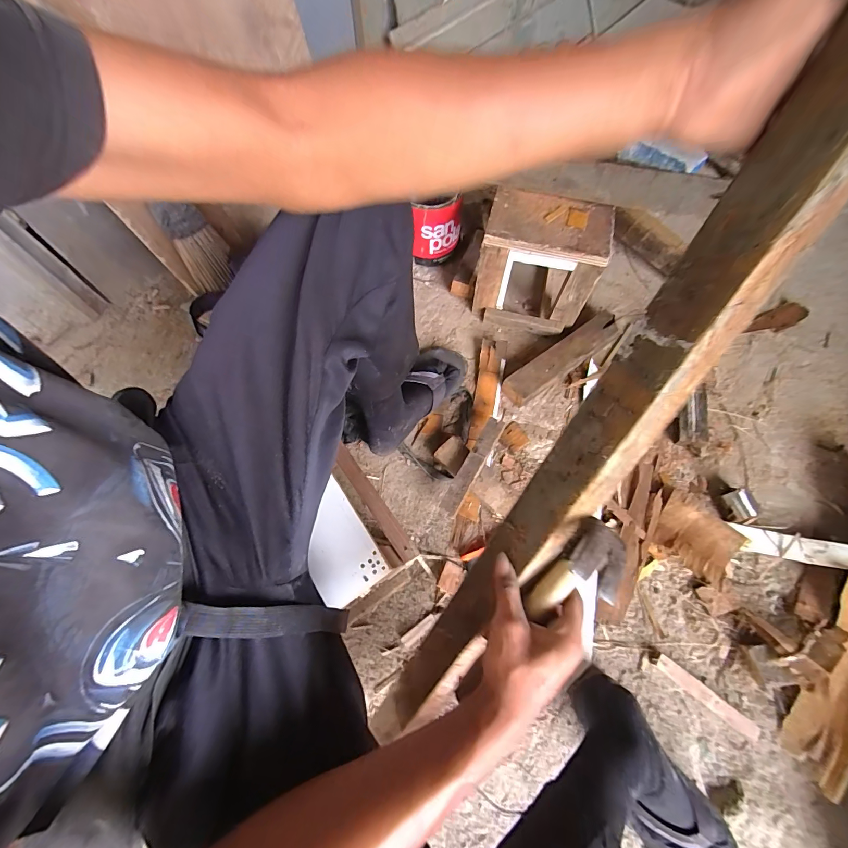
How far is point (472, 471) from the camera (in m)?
0.69
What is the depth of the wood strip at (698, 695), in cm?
60.6
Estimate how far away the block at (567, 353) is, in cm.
79.1
